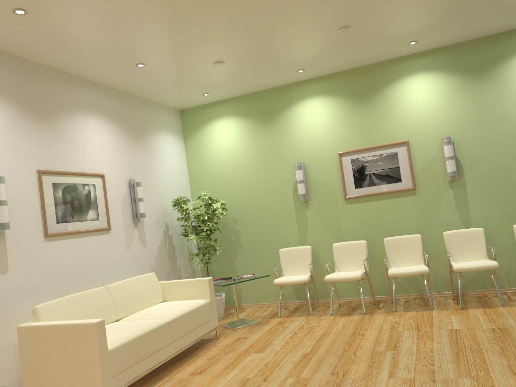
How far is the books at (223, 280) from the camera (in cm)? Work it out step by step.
Edges: (213, 281), (231, 278)
Actual size ≈ 24.8 cm
Apparent size = √((231 - 213)² + (281 - 278)²) = 18 px
Focal length ≈ 450 px
Depth = focal length × actual size / apparent size = 450 × 24.8 / 18 = 620.0 cm
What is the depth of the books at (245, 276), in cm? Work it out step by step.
Edges: (232, 278), (256, 274)
Actual size ≈ 33.0 cm
Apparent size = √((256 - 232)² + (278 - 274)²) = 24 px
Depth = focal length × actual size / apparent size = 450 × 33.0 / 24 = 618.8 cm
